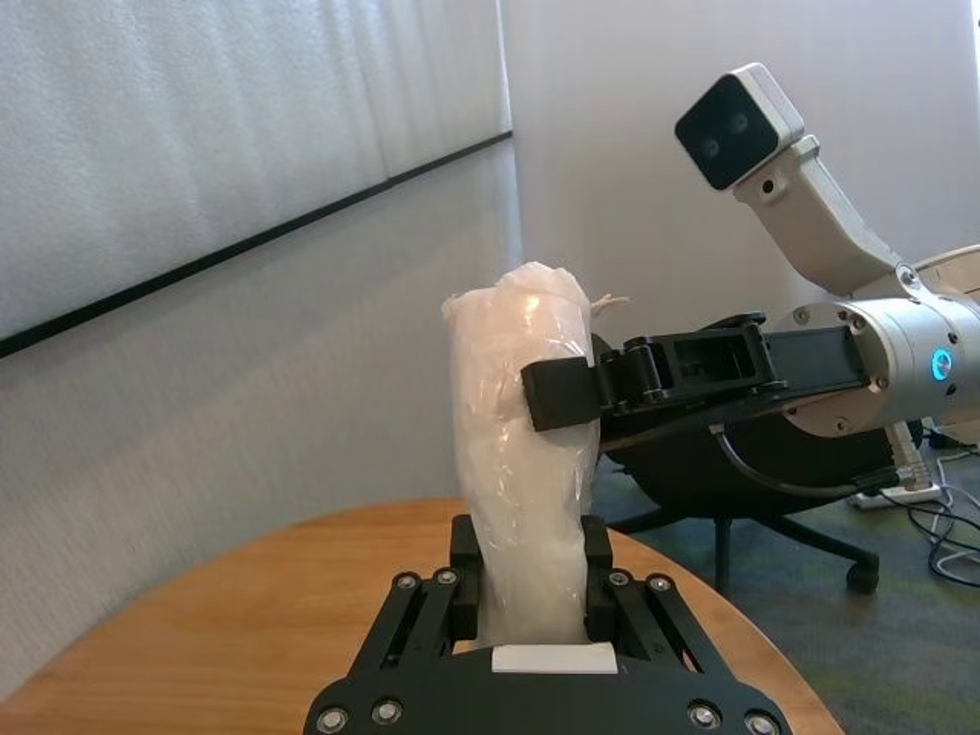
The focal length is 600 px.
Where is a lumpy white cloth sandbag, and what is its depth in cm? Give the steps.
Location: (525, 478)
Edge pixels: (457, 460), (596, 449)
Span in the image = sqrt((596 - 457)**2 + (460 - 449)**2) = 139 px
Physical span ~ 3.6 cm
Distance = focal length * physical span / span in the image = 600 * 3.6 / 139 = 15.5 cm
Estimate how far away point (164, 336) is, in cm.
55.4
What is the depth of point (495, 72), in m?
1.094
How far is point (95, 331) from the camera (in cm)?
49.6
